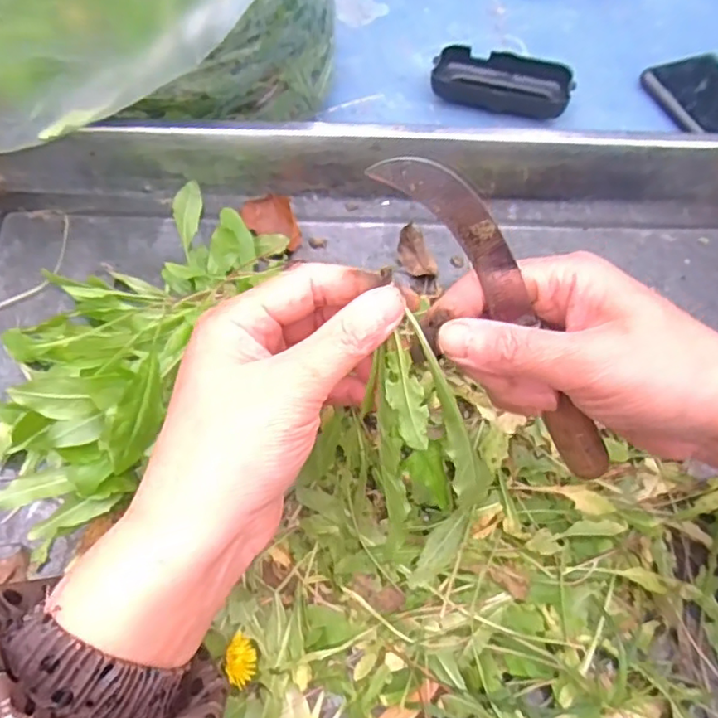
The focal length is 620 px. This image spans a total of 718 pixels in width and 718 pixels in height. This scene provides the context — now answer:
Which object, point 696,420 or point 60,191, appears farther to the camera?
point 60,191

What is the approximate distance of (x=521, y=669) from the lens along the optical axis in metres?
0.292

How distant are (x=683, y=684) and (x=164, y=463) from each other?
269 millimetres

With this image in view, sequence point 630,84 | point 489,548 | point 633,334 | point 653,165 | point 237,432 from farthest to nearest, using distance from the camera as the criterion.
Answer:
point 630,84
point 653,165
point 489,548
point 633,334
point 237,432

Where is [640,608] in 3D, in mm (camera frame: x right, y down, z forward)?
(144, 128, 318)

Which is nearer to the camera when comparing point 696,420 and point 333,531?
point 696,420

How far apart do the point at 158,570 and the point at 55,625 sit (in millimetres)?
36

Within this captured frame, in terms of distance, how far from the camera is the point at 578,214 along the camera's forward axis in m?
0.437

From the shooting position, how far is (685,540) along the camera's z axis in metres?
0.332

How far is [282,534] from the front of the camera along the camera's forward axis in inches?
12.94

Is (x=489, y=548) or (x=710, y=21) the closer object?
(x=489, y=548)

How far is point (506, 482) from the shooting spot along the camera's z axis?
330 millimetres

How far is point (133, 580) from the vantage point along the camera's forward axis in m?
0.200

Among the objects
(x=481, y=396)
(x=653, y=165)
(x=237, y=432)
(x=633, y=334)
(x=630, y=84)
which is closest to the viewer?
(x=237, y=432)

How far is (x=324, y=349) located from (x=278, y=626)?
0.162 meters

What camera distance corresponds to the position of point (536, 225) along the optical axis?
434 millimetres

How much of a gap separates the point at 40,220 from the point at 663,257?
42.5 centimetres

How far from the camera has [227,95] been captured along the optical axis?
416 mm

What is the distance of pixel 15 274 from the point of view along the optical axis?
40.4 centimetres

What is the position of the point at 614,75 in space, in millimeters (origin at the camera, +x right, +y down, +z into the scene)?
(218, -242, 530)

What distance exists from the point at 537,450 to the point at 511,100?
0.999 ft

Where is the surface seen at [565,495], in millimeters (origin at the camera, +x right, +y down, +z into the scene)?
(111, 74, 335)

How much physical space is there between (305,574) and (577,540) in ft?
0.467
